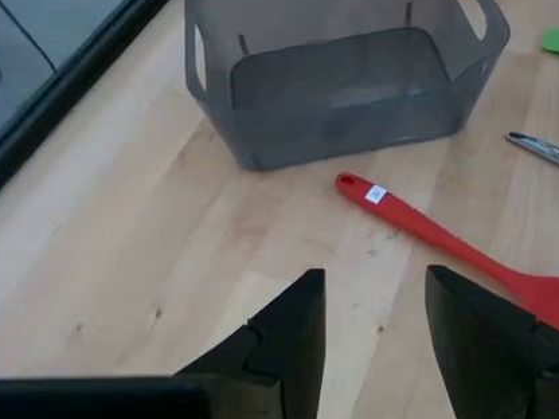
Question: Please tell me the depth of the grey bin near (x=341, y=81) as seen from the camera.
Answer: 34.8 cm.

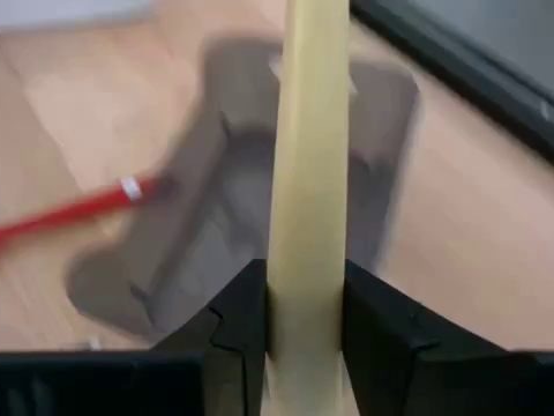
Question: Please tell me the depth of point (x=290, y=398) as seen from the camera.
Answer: 8.5 cm.

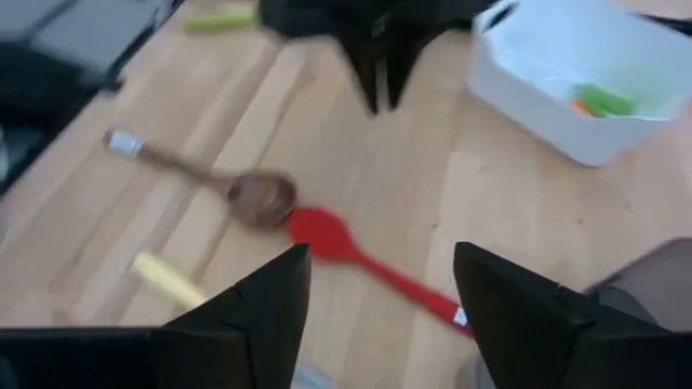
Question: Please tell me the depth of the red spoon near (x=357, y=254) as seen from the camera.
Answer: 30.4 cm.

